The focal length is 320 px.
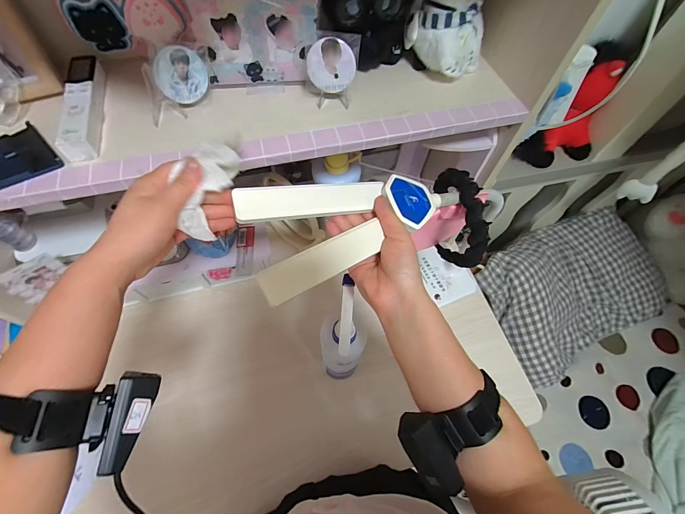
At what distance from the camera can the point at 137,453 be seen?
0.490 metres

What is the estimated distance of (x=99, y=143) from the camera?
0.357m

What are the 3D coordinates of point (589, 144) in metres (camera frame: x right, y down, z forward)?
(0.541, -0.247, 0.711)

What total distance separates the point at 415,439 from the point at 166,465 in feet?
1.416

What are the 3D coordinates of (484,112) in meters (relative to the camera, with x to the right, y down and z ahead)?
(0.183, -0.185, 0.417)

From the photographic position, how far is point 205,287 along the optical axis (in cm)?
64.4

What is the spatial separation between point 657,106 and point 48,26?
3.116 feet

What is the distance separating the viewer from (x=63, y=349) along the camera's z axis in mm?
222

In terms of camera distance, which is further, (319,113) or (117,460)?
(319,113)

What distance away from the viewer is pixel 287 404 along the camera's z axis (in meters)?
0.569

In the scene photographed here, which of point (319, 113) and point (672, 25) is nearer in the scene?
point (319, 113)

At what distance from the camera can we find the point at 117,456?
243mm

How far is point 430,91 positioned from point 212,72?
0.280 metres

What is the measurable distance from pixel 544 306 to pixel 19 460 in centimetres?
95.1

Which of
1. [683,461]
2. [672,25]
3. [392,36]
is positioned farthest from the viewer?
[683,461]

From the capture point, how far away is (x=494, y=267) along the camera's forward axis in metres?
0.836

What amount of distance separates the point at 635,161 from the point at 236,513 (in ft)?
3.516

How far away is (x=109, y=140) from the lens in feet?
1.199

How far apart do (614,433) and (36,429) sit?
1.182 meters

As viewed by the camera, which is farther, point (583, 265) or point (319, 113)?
point (583, 265)

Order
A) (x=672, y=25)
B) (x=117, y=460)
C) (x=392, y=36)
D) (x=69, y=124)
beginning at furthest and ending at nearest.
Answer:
(x=672, y=25)
(x=392, y=36)
(x=69, y=124)
(x=117, y=460)

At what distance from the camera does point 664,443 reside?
2.697ft

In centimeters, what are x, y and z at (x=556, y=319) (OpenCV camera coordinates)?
(56.1, 16.4, 85.0)
